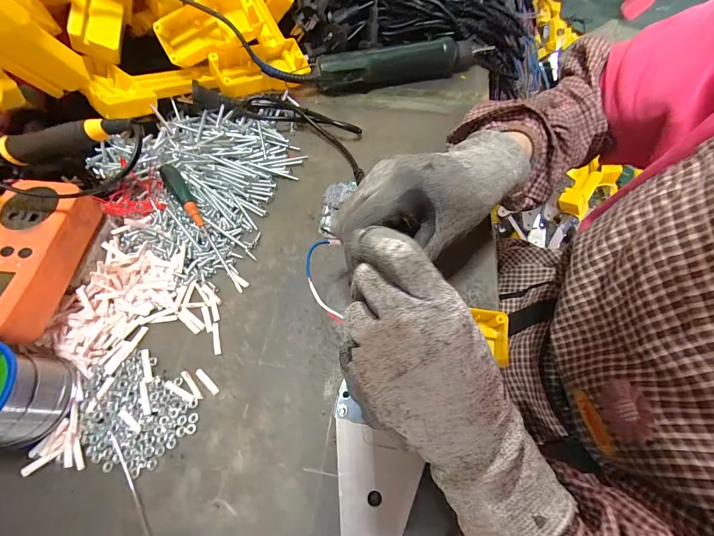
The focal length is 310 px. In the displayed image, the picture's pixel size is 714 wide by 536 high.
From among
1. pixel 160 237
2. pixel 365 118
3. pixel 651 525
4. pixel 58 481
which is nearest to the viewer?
pixel 651 525

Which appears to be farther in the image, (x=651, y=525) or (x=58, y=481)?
(x=58, y=481)

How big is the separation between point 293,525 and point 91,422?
167 mm

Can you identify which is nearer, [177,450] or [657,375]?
[657,375]

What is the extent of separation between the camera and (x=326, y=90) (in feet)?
1.344

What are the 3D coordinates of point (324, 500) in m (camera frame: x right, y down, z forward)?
(-0.022, 0.162, 0.216)

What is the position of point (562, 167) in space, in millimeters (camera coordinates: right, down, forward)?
(178, -88, 269)

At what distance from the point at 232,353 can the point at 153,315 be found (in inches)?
3.19

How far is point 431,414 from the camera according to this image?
0.496ft

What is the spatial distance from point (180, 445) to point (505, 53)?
2.058 ft

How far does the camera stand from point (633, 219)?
229mm

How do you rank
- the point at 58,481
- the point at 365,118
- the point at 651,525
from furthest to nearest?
1. the point at 365,118
2. the point at 58,481
3. the point at 651,525

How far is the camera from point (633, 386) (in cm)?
20.5

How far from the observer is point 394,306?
0.155 m

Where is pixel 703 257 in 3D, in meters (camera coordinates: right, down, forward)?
(0.203, -0.006, 0.181)

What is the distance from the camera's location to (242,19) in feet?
1.216

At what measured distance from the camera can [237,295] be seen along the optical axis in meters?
0.286

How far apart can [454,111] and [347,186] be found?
18.1cm

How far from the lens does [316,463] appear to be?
0.226 m

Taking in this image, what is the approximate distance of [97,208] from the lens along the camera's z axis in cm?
28.6

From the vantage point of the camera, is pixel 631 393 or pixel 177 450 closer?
pixel 631 393

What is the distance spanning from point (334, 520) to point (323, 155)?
34.3cm

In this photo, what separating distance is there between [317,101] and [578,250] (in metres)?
0.351
